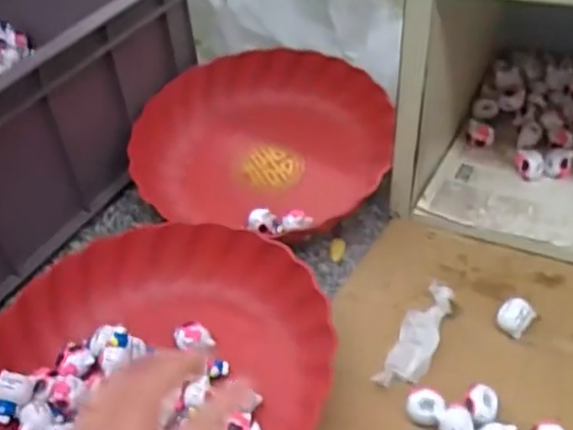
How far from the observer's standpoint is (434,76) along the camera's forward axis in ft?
1.646

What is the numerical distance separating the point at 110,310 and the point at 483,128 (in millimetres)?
383

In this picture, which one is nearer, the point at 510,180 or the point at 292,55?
the point at 510,180

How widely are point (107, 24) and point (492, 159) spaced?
0.371 meters

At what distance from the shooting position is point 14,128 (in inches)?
20.11

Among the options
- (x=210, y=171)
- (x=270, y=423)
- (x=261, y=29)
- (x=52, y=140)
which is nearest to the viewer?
(x=270, y=423)

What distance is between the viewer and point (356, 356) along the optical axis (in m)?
0.469

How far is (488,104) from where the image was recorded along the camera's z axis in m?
0.665

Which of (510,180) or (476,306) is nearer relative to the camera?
(476,306)

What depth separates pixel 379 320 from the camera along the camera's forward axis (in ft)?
1.620

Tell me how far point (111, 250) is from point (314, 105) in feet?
0.836

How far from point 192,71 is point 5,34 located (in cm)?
27.9

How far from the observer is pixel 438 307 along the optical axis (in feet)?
1.608

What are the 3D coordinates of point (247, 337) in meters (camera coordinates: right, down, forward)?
(-0.029, 0.092, 0.495)

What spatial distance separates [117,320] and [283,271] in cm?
14.2

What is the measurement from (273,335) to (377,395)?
0.087m

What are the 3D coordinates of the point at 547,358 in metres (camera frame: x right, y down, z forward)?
(0.184, 0.101, 0.464)

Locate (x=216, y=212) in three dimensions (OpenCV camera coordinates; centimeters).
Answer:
(-6.4, -0.3, 59.9)

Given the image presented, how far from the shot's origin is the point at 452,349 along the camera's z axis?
0.475 meters

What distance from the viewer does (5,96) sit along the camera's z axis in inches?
19.20

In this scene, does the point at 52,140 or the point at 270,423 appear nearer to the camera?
the point at 270,423

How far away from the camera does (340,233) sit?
589 mm

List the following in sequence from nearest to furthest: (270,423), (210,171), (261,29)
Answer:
(270,423) < (210,171) < (261,29)
